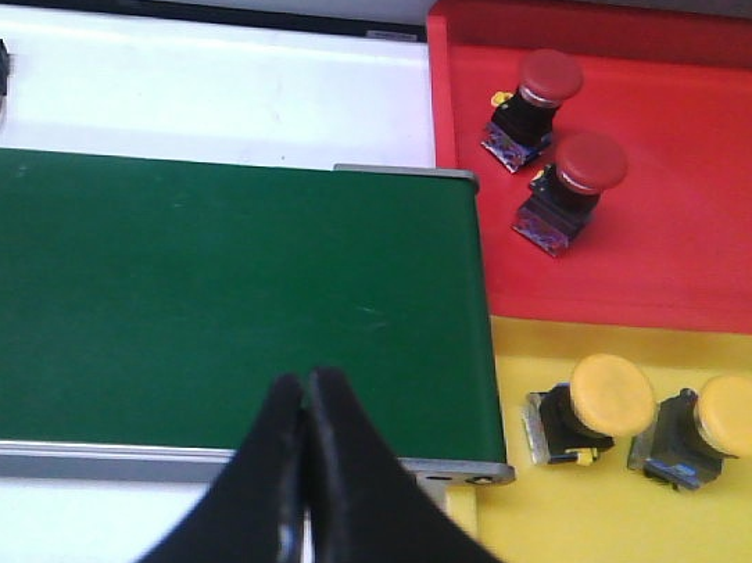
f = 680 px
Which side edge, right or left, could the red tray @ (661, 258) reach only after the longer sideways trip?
left
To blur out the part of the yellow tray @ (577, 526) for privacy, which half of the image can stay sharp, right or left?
left
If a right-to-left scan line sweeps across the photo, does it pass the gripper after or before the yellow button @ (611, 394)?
after
